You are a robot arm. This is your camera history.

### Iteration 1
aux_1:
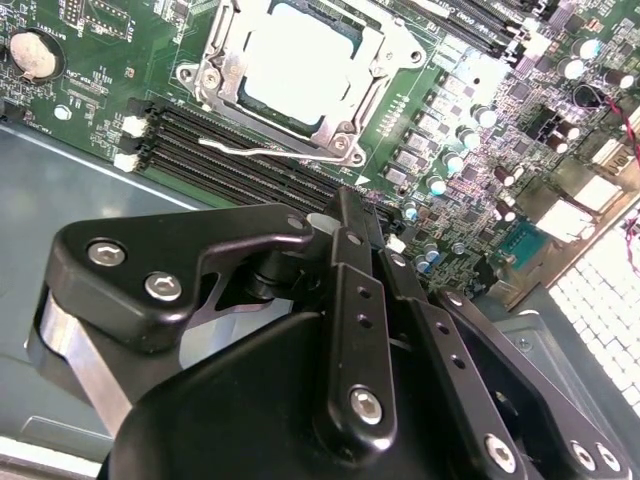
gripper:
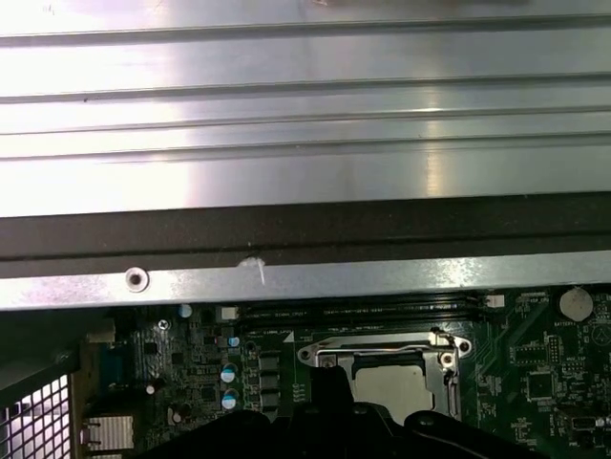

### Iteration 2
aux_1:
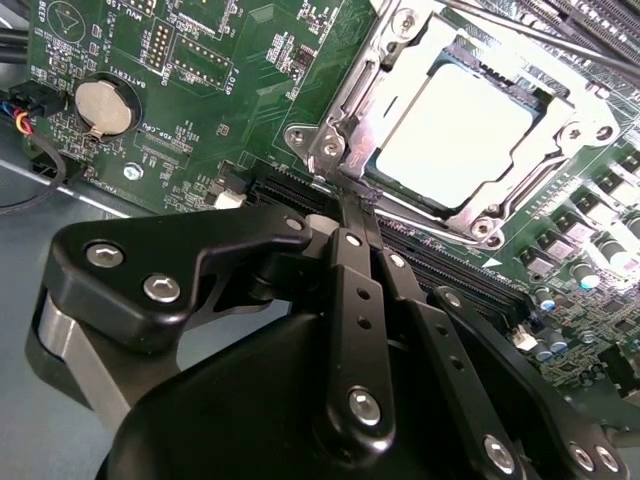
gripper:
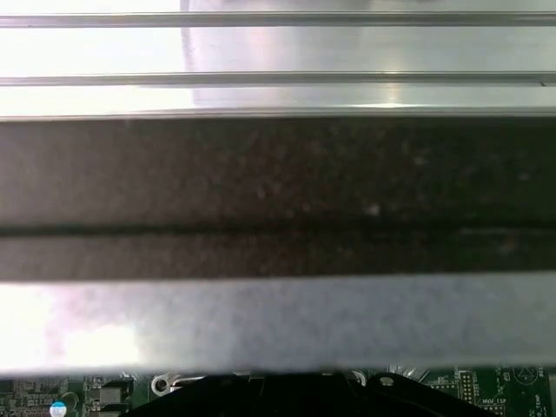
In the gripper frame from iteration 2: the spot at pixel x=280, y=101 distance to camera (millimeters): 212
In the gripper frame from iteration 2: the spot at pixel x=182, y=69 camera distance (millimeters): 205
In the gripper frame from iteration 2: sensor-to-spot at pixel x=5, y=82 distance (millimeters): 203
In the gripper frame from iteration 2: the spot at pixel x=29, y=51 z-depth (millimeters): 204
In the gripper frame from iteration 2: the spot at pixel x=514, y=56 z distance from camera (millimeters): 210
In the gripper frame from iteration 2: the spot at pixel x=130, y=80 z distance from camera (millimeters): 207
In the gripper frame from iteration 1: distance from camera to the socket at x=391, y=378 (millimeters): 214
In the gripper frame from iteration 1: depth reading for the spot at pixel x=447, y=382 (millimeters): 216
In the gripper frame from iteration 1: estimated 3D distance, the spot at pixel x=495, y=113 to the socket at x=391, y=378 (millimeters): 184
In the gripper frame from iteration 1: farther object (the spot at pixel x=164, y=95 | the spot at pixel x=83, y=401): spot at pixel x=164, y=95
